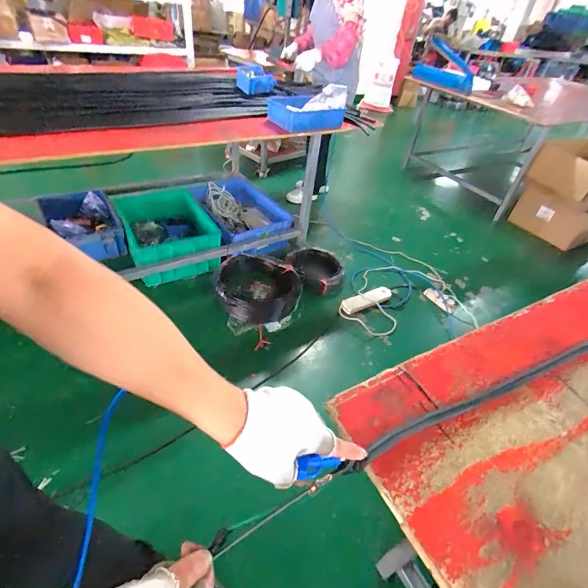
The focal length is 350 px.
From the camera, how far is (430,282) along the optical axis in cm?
195.4

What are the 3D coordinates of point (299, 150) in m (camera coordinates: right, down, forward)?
(0.044, -1.095, 2.692)

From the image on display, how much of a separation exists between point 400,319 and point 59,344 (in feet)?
5.175

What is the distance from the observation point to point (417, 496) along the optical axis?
0.427 m

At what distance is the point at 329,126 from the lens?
4.883 feet

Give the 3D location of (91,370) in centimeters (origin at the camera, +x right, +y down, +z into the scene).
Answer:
(-19.6, 7.4, 34.1)

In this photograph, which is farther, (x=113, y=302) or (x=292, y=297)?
(x=292, y=297)

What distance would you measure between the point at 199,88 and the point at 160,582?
1.872 meters

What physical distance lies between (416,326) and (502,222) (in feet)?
4.270

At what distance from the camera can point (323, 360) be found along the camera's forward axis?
1.562 meters

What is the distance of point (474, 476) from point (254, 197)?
6.890 feet

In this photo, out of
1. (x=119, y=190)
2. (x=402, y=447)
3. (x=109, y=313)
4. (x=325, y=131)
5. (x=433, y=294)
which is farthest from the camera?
(x=119, y=190)

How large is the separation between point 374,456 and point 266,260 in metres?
1.453

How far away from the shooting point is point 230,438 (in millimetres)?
361

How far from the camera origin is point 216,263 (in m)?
1.800

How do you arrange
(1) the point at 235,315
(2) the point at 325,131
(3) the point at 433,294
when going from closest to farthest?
(2) the point at 325,131
(1) the point at 235,315
(3) the point at 433,294

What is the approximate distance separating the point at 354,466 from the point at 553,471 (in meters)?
0.274

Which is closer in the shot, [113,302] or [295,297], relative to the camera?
[113,302]

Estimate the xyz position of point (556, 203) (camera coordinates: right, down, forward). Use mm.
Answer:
(1695, -585, 2274)

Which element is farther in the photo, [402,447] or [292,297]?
[292,297]

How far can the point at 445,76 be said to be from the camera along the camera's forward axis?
92.63 inches

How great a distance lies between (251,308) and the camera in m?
1.657

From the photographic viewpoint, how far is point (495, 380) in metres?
0.563
